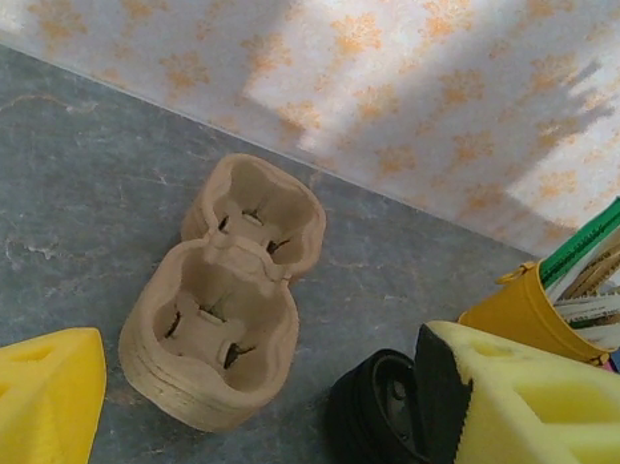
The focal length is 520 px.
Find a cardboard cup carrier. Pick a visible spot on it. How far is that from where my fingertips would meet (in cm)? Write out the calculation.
Where the fingertips would meet: pixel (258, 351), depth ≈ 9.4 cm
Cardboard cup carrier: pixel (225, 309), depth ≈ 38.7 cm
Ahead = object depth - fingertip depth = 38.7 - 9.4 = 29.3 cm
Right of the fingertips ≈ -2.0 cm
Down from the fingertips ≈ 7.7 cm
Total distance = √(ahead² + right² + down²) = √(29.3² + (-2.0)² + 7.7²) = 30.4 cm
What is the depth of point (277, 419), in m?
0.407
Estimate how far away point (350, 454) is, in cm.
38.3
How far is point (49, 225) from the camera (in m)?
0.427
